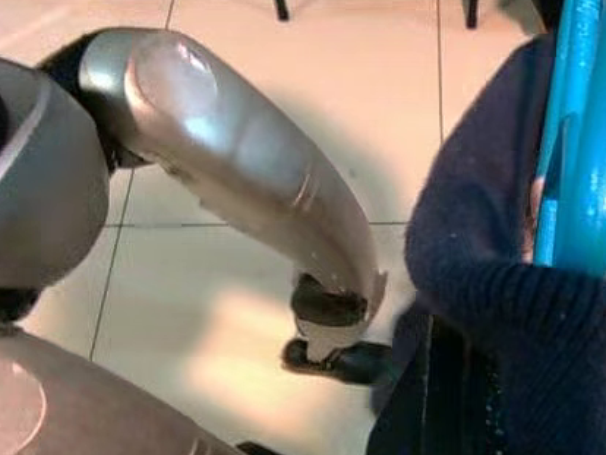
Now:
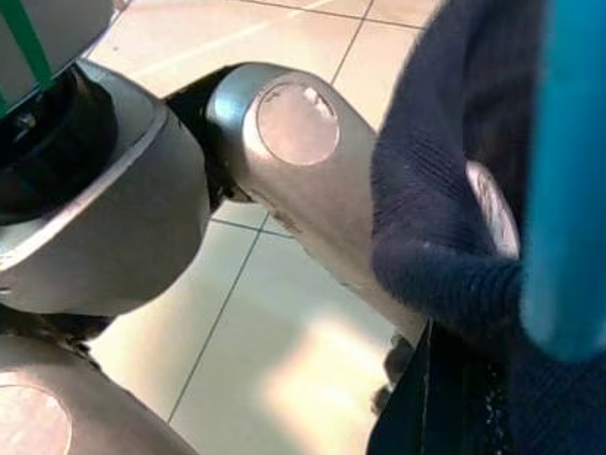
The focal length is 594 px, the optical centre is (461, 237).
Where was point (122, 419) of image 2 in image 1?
[85, 375]
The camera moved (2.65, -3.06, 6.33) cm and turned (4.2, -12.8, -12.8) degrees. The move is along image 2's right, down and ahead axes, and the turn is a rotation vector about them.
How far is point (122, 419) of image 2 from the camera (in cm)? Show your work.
In image 1: (85, 375)
Lens distortion: small
Without the rotation = (85, 375) rotated by (-4.2, 12.8, 12.8) degrees = (223, 338)
Shift in x = 223 - 122 = 101 px
Pixels from centre = 223 - 461 = -238 px
Depth = (focal length * move right - pixels from centre * move ahead) / shift = (594 * 2.65 - (-238) * 6.33) / 101 = (1574.1 - (-1506.54)) / 101 = 3080.64 / 101 = 30.5 cm
